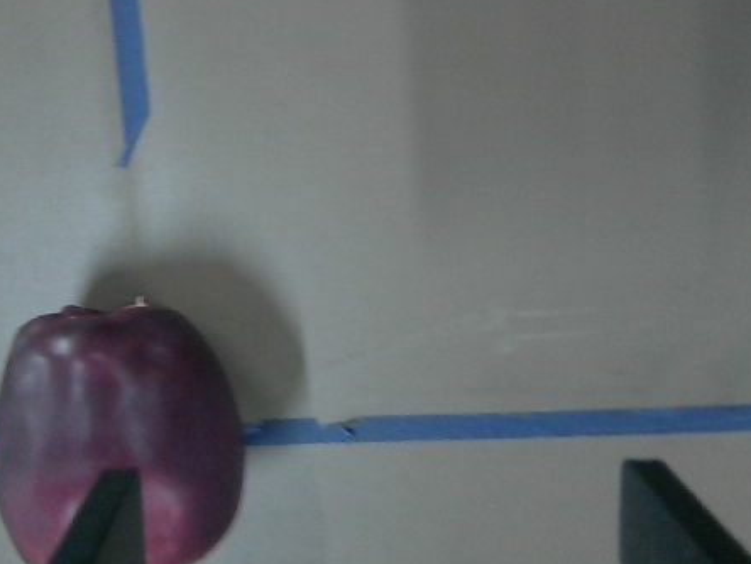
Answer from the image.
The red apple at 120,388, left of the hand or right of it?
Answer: left
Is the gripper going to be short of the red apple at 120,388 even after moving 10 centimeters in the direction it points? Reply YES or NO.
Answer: NO
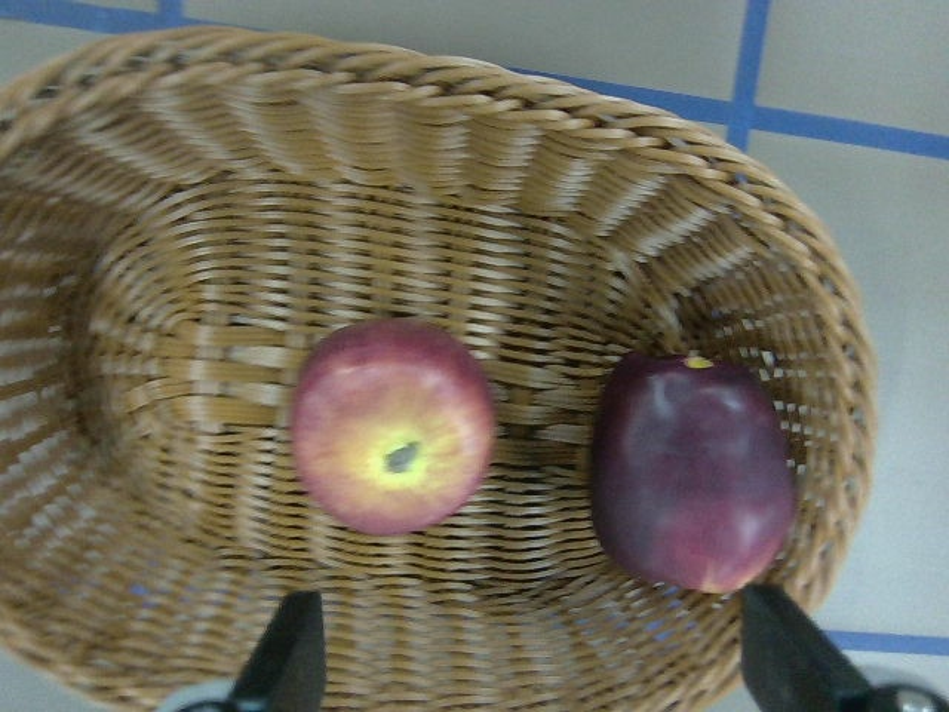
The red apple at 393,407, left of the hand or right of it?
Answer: left
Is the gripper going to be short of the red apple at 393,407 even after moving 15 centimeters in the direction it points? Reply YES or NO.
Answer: NO
